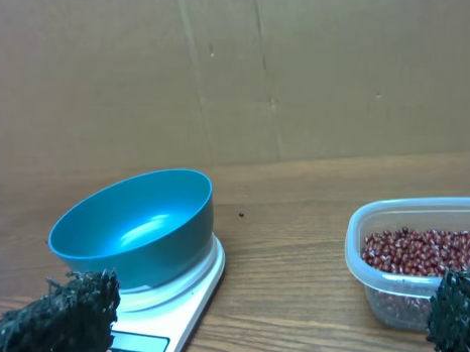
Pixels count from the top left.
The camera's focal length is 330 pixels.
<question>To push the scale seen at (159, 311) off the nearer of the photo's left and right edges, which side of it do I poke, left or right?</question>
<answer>right</answer>
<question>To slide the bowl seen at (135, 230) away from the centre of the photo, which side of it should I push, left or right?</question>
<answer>right</answer>
